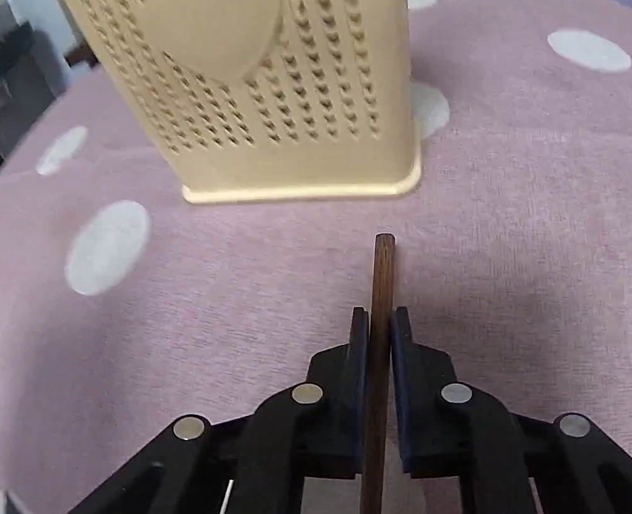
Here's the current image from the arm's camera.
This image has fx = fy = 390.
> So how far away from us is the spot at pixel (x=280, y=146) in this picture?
Approximately 16.5 cm.
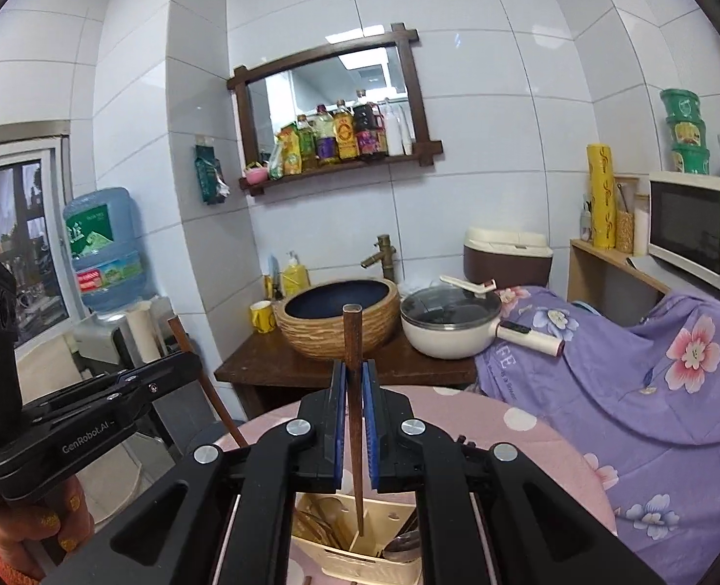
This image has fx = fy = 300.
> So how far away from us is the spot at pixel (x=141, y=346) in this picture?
Approximately 69.4 cm.
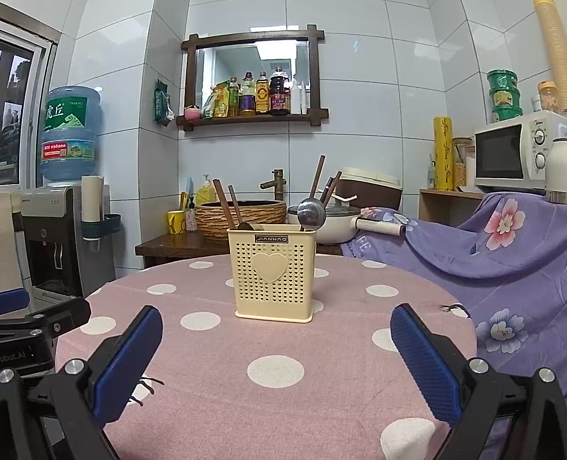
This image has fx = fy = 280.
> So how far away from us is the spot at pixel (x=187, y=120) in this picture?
Approximately 129.6 cm.
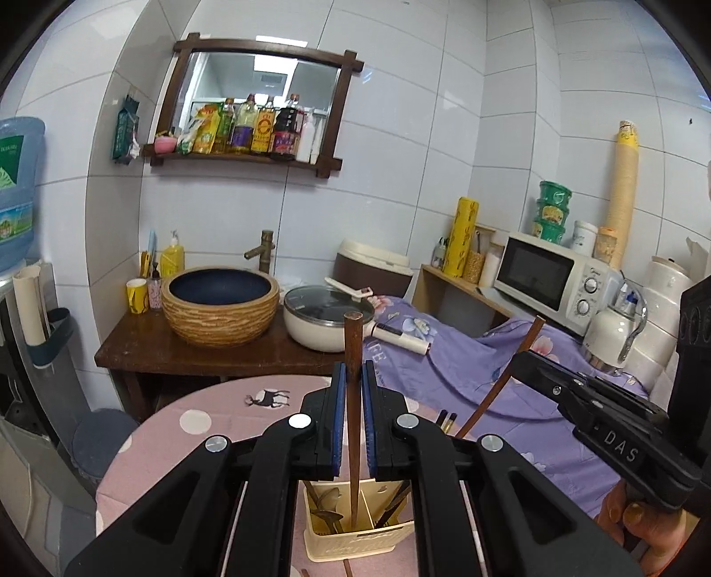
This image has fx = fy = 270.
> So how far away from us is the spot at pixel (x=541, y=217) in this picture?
Approximately 83.1 cm.
